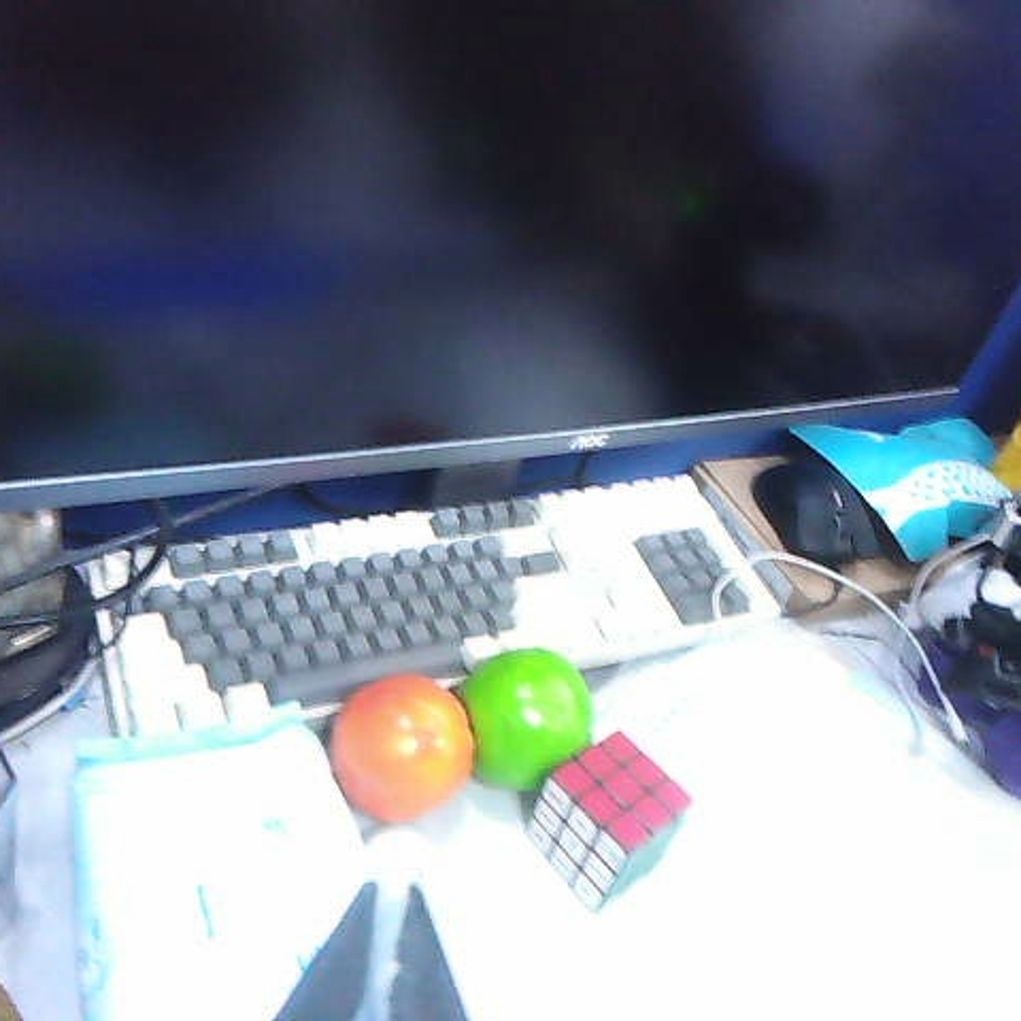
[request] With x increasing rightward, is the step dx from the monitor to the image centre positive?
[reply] yes
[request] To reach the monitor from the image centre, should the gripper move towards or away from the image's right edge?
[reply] away from
